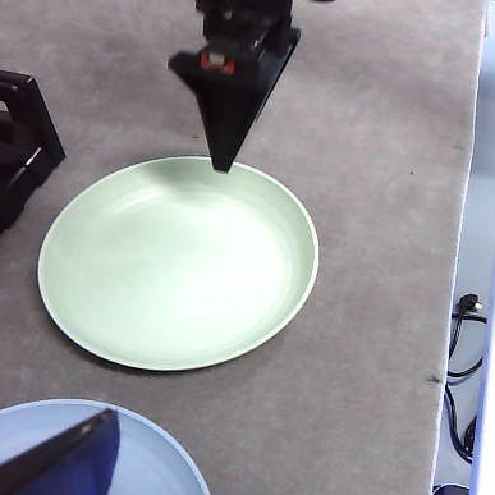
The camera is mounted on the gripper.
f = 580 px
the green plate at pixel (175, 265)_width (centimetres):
19.9
